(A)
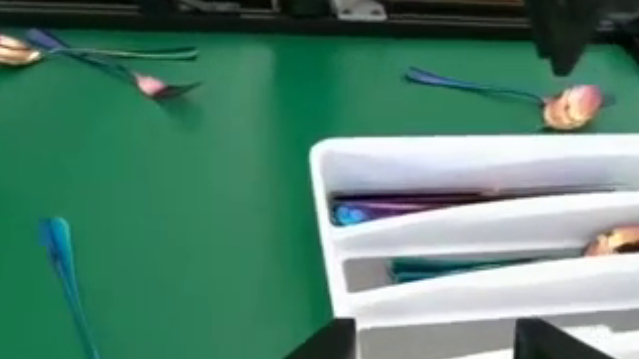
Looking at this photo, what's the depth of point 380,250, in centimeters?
43.8

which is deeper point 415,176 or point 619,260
point 415,176

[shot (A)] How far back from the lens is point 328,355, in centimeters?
8.6

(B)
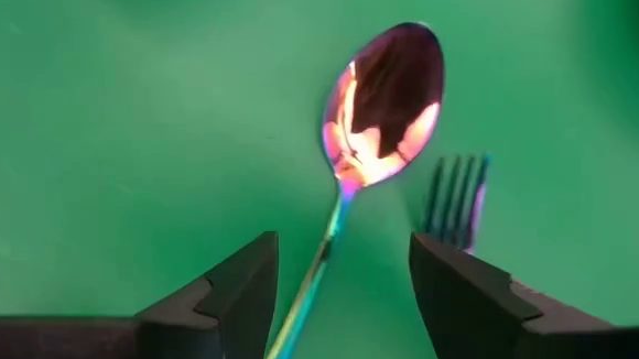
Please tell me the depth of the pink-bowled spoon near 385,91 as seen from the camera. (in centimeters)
13.9

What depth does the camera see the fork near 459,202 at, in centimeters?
15.1

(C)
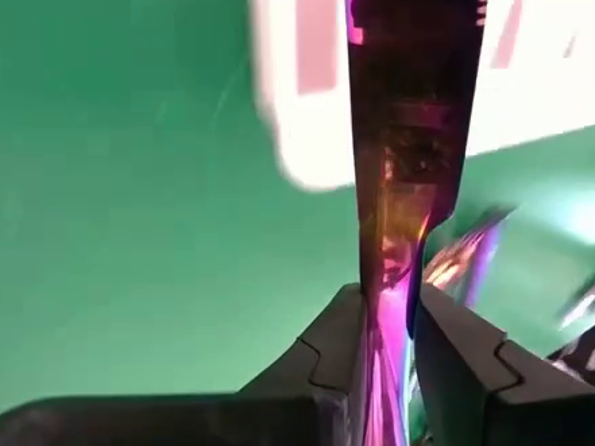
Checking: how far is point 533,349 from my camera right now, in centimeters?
48.2

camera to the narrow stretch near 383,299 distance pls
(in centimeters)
9.4

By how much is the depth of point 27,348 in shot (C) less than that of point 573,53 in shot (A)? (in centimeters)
22.7

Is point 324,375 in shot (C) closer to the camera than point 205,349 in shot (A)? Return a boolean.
true

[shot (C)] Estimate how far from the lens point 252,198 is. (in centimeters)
21.9

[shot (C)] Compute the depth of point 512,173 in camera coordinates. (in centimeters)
30.5

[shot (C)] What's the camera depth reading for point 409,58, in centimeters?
7.5

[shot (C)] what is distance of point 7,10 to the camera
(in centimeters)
14.8

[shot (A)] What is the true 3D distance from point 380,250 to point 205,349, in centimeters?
13.3

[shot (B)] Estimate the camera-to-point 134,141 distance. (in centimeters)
13.5

